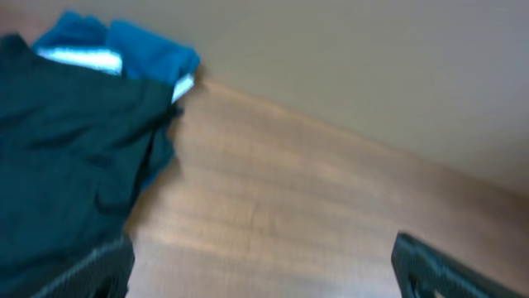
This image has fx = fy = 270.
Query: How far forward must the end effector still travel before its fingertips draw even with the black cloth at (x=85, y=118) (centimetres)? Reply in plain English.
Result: 26.3 centimetres in the pointing direction.
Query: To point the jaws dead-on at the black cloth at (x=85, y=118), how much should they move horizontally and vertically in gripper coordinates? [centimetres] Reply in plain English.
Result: Shift 23.8 centimetres left and 4.6 centimetres down.
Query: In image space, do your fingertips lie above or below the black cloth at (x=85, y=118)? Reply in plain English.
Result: The fingertips appear below the black cloth at (x=85, y=118) in the image.
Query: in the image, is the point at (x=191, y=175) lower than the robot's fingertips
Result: No.
